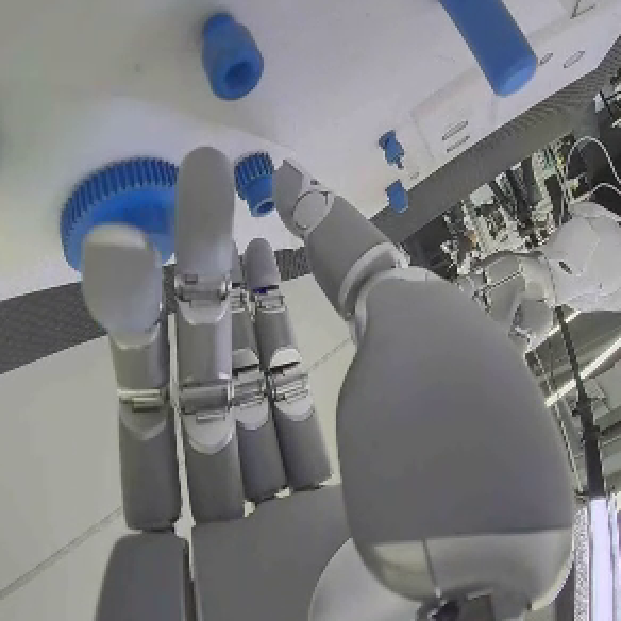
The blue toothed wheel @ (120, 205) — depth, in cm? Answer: Close to 9.3 cm.
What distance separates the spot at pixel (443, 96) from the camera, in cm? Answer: It's 15.3 cm away.
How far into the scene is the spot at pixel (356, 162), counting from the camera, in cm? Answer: Its depth is about 19.9 cm.
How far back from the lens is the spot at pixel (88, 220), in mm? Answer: 87 mm from the camera.
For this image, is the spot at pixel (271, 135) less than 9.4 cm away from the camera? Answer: no
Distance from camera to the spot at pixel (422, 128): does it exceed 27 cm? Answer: no
